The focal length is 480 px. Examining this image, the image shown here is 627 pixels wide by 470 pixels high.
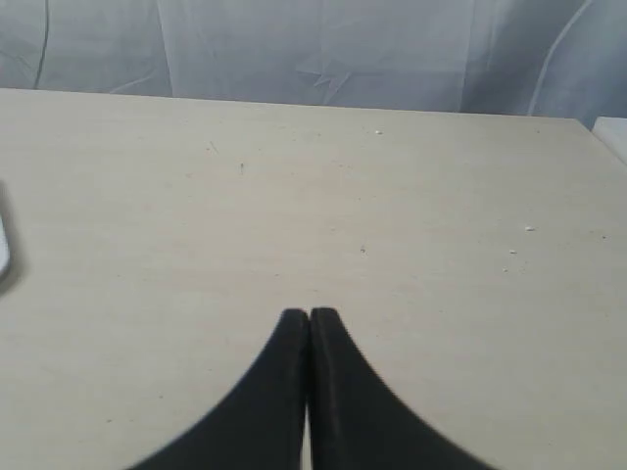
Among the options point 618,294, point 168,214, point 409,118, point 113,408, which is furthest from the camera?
point 409,118

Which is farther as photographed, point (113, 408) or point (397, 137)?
point (397, 137)

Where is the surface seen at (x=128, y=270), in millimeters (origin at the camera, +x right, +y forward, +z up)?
(-149, 394, -45)

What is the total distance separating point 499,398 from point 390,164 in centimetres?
30.6

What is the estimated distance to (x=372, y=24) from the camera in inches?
29.17

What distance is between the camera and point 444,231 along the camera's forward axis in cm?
45.5

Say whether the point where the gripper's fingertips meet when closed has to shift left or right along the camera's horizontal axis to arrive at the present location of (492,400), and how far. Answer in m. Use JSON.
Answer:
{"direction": "right", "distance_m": 0.115}

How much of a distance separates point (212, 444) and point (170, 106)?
0.657 metres

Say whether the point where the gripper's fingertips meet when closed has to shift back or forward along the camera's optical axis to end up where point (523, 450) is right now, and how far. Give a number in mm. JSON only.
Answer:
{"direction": "forward", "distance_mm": 163}

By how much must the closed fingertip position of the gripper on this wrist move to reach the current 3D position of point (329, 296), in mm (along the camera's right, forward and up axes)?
(14, 258, -32)

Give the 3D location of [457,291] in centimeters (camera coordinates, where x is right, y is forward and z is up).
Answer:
(11.6, 38.9, -6.1)

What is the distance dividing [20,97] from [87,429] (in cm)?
55.2

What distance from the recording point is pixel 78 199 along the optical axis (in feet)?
1.558

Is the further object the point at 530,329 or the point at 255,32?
the point at 255,32

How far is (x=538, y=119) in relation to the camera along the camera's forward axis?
68.0 centimetres

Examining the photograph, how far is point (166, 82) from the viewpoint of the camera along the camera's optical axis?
829mm

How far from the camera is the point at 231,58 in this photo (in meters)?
0.793

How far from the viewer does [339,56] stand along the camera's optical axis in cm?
77.4

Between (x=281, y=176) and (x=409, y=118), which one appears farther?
(x=409, y=118)

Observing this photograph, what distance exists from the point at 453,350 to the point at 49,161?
0.458 metres

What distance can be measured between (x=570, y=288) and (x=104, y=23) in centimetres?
76.0

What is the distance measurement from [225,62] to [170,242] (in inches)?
18.23

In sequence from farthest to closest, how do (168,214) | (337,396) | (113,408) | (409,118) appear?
(409,118), (168,214), (113,408), (337,396)

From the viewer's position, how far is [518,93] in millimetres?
783

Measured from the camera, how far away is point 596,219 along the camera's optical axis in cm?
48.1

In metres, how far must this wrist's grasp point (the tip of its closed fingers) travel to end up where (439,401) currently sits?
0.221

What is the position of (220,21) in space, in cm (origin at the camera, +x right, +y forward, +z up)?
(-14.3, 76.0, 30.4)
